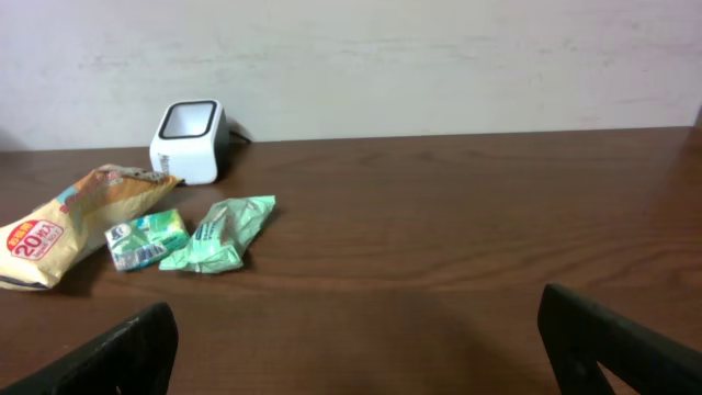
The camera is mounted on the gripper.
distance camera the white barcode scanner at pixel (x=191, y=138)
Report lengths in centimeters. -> About 48 centimeters
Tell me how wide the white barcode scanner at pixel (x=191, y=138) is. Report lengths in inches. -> About 4 inches
